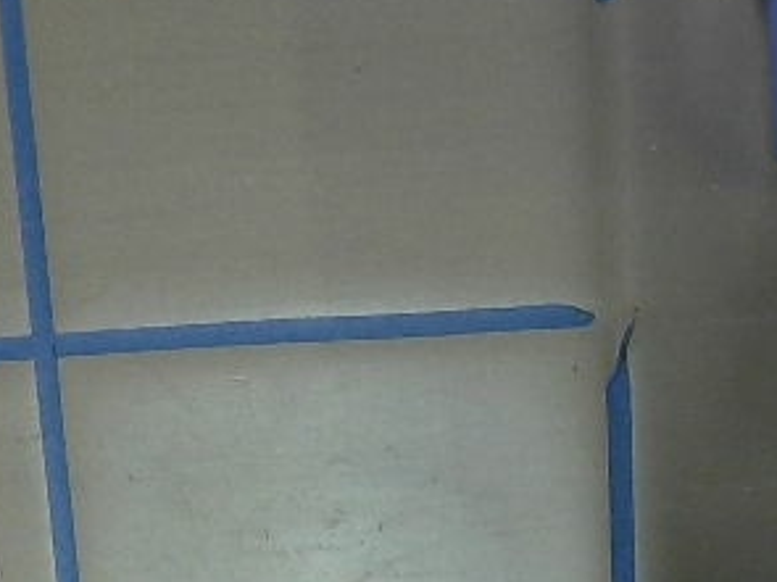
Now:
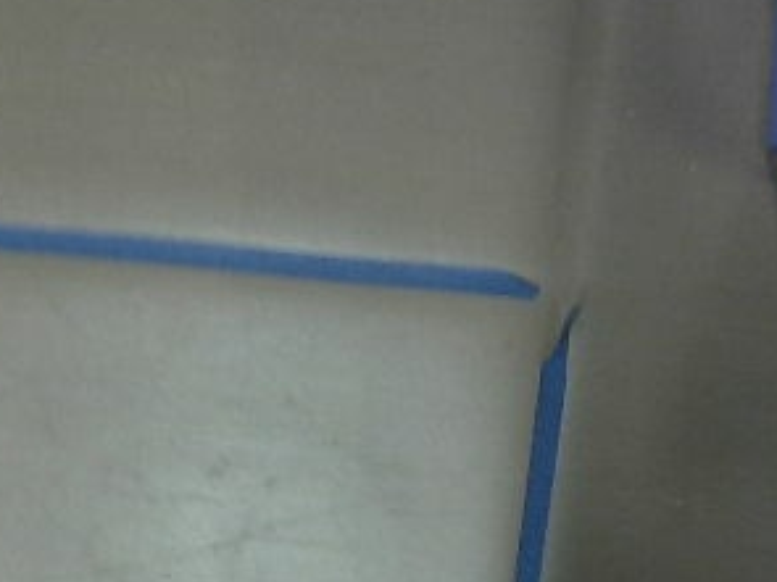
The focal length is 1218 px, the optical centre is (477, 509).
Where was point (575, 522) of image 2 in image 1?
[660, 519]
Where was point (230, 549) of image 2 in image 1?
out of view
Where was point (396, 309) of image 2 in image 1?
[473, 355]
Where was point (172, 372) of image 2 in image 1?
[285, 441]
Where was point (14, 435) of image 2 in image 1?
[156, 517]
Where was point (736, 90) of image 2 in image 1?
[744, 117]
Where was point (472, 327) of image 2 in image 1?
[542, 361]
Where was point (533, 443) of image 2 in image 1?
[611, 455]
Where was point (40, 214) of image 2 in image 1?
[154, 322]
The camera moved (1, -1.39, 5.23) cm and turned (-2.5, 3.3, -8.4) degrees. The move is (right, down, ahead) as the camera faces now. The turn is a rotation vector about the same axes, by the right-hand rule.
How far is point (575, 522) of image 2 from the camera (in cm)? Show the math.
Same point in image 1: (660, 519)
Lens distortion: small
Corrected for the turn = (660, 519) rotated by (2.5, -3.3, 8.4) degrees = (590, 487)
Parallax in y = 487 - 522 = -35 px
Pixels from centre = 487 - 509 = -22 px
Depth = (focal length * move down - pixels from centre * move ahead) / parallax = (1218 * (-1.39) - (-22) * 5.23) / (-35) = (-1693.02 - (-115.06)) / (-35) = -1577.96 / (-35) = 45.1 cm
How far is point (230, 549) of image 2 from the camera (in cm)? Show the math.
Same point in image 1: out of view, so can't triangulate
Depth ~ 46.1 cm
